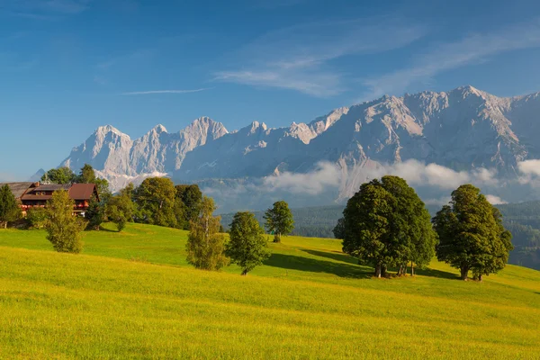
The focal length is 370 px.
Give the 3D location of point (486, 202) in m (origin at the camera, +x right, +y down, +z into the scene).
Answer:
(41.42, 4.22, 70.62)

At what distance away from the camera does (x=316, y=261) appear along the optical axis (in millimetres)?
74438

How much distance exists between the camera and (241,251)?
5234 cm

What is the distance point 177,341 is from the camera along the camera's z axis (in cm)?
1650

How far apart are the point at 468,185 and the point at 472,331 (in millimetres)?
53835

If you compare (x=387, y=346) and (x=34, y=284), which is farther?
(x=34, y=284)

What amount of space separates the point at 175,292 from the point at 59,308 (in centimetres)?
935

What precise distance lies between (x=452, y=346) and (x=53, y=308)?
22944 millimetres

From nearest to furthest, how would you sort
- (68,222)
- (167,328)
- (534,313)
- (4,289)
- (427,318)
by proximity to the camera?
(167,328) → (4,289) → (427,318) → (534,313) → (68,222)

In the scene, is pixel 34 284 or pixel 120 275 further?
pixel 120 275

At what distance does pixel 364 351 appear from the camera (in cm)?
1823

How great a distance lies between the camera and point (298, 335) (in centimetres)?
2019

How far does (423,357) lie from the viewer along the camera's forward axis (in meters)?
18.0

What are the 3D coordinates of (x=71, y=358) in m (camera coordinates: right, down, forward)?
(-7.38, 6.65, 13.73)

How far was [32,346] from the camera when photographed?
14.5 metres

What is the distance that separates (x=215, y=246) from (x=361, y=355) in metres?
33.7

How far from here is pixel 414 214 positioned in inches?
2472

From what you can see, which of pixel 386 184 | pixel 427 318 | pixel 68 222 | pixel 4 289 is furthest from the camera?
pixel 386 184

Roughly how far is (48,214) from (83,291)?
29.3m

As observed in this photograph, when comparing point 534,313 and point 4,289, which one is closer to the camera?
point 4,289

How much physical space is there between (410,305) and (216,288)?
18423 millimetres

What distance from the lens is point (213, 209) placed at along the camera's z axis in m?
52.5

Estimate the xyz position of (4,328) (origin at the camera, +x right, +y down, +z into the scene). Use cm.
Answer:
(-1166, 651, 1623)
